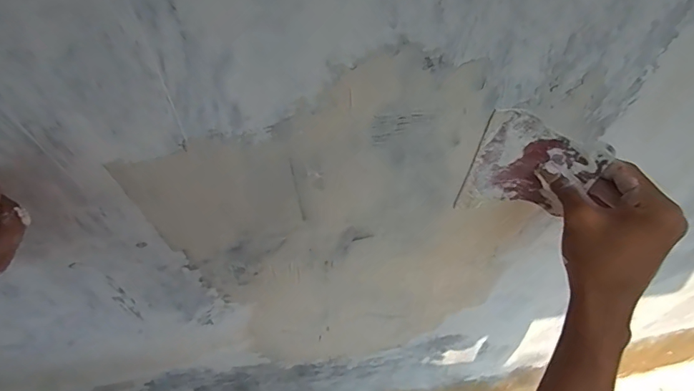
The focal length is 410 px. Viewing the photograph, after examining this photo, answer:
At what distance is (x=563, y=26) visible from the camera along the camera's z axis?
0.27 metres

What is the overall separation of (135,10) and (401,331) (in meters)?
0.58

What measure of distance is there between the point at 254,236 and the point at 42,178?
0.17 meters

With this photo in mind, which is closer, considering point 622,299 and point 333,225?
point 622,299

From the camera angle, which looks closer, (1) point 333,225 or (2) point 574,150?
(2) point 574,150

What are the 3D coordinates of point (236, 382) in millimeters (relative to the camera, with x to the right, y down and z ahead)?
(-187, 317, 688)

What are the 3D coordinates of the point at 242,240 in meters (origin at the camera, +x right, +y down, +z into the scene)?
(-0.099, 0.042, 0.385)

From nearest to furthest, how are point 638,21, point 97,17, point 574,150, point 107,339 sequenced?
point 97,17 → point 638,21 → point 574,150 → point 107,339

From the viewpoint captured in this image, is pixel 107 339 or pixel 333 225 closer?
pixel 333 225

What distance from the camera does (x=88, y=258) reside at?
1.193 ft

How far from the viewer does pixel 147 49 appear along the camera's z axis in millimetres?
229

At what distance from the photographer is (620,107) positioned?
34.7 centimetres

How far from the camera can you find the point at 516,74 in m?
0.30

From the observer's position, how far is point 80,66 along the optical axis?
22.7 cm

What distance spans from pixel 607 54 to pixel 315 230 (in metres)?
0.28

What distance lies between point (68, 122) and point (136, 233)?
12.2cm

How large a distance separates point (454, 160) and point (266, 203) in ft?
0.55

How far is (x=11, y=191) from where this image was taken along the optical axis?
0.946 feet

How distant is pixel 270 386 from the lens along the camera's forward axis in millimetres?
738

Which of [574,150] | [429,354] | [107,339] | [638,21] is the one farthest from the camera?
[429,354]

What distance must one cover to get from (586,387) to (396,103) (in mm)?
254

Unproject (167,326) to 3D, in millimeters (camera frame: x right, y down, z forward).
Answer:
(-216, 157, 489)

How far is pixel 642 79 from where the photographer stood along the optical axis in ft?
1.07
